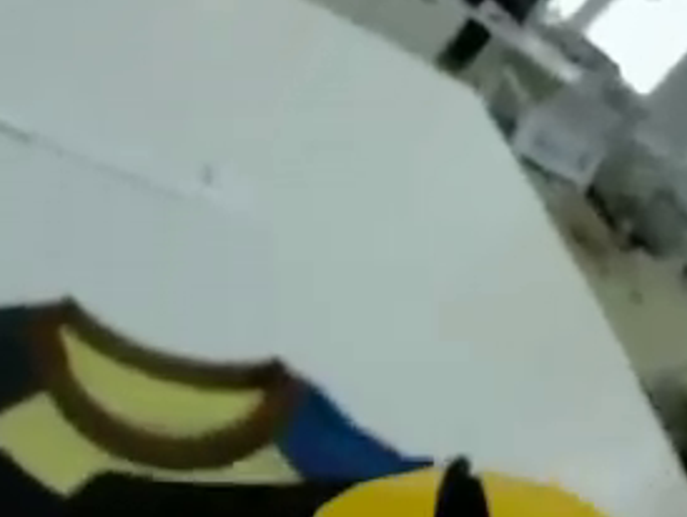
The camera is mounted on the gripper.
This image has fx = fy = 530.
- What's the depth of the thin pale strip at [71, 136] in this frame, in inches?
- approx. 13.2 inches
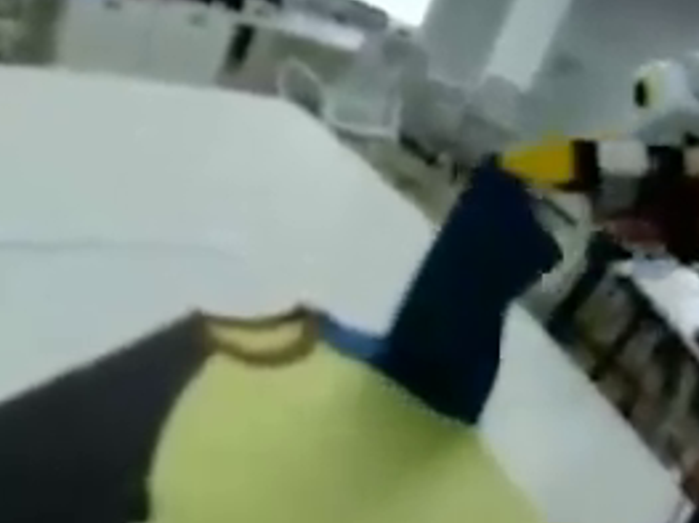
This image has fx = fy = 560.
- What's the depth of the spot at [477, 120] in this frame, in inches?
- approx. 139.9 inches
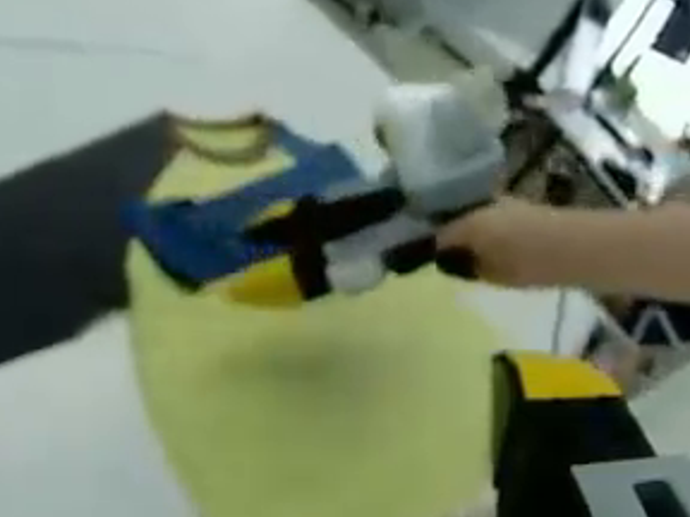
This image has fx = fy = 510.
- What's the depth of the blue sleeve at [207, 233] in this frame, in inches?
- approx. 15.6 inches
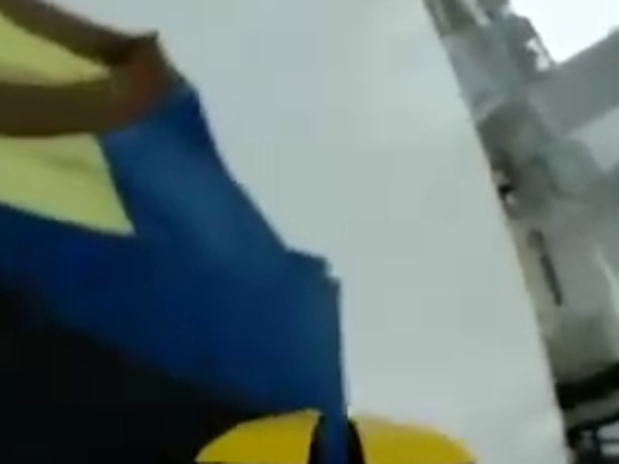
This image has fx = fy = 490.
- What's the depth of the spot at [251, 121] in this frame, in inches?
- approx. 8.4 inches
